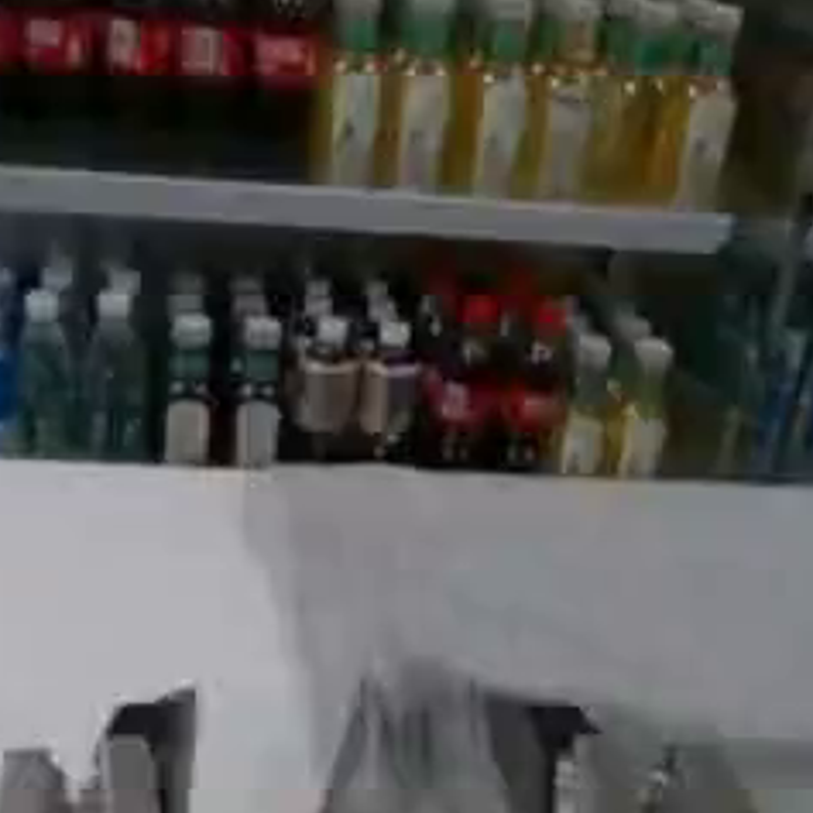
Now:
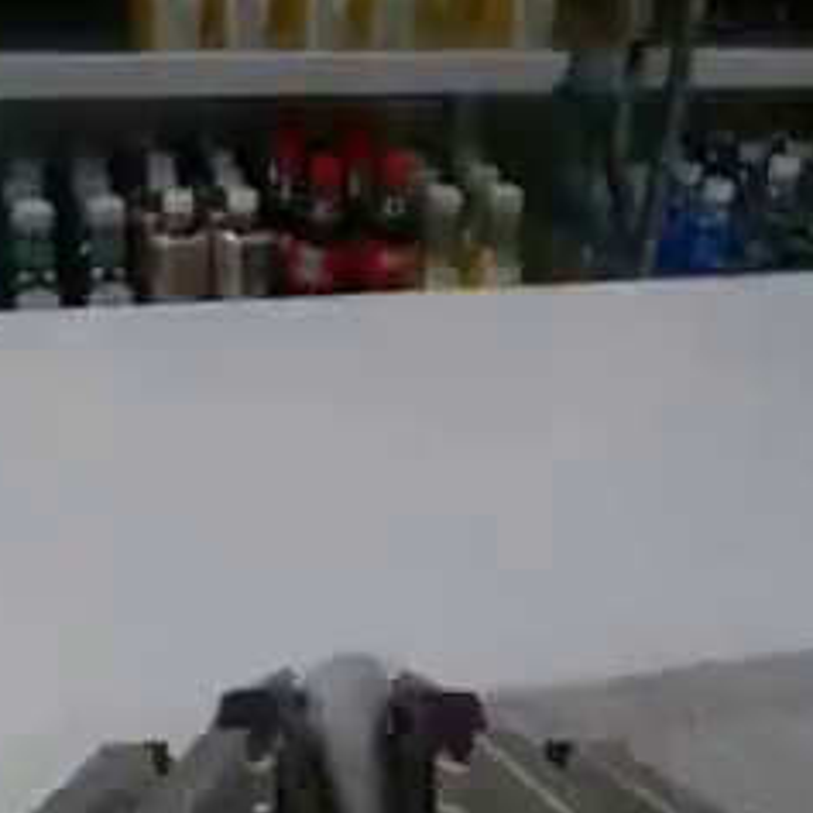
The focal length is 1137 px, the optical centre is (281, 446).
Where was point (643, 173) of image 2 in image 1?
[801, 339]
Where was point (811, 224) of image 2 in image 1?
out of view
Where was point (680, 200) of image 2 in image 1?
out of view
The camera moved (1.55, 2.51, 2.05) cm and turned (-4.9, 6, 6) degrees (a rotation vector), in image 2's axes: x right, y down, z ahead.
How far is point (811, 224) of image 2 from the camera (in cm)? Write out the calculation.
In image 1: out of view, so can't triangulate
Depth by eye: about 132.6 cm
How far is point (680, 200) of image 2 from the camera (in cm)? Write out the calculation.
In image 1: out of view, so can't triangulate
Depth by eye: about 126.2 cm
